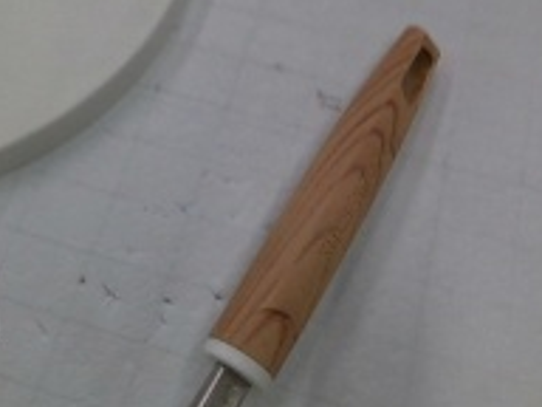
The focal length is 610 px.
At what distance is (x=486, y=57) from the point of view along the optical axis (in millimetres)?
214

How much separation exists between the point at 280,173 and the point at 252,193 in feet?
0.036

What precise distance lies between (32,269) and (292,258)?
0.245ft

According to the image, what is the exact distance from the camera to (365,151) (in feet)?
0.571

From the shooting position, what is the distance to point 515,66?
213 millimetres

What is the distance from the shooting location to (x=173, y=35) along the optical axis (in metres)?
0.207

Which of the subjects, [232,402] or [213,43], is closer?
[232,402]

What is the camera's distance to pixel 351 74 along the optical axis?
20.6 cm

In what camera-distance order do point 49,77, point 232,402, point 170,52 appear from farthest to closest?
point 170,52 → point 49,77 → point 232,402

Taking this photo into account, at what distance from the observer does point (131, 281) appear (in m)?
0.171

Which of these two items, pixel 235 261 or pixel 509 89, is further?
pixel 509 89

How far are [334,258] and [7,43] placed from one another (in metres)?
0.122

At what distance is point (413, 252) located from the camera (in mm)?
182

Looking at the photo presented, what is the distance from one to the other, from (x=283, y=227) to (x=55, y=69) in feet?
0.290

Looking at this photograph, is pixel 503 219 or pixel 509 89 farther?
pixel 509 89

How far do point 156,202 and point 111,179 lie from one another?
1.6 cm

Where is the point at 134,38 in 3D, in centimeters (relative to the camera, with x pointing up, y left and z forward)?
(5.3, 4.4, 19.2)

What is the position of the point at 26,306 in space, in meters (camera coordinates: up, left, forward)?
(-0.029, 0.068, 0.165)

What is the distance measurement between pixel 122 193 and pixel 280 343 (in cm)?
6.8

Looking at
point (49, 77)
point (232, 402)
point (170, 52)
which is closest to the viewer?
point (232, 402)

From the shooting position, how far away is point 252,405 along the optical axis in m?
0.160

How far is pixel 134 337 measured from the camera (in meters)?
0.165

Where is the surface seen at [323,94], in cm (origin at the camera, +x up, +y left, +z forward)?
(3.6, -1.7, 20.2)
